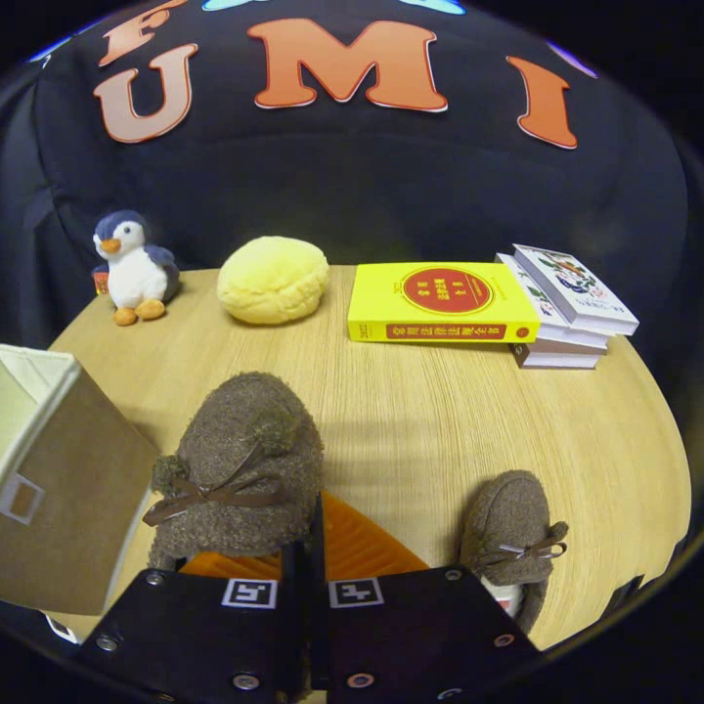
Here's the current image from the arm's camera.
the yellow cushion width estimate: 15.7 cm
nearest pick (the brown fuzzy shoe, the yellow cushion): the brown fuzzy shoe
farther item, the bench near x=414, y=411 vs the toy penguin: the toy penguin
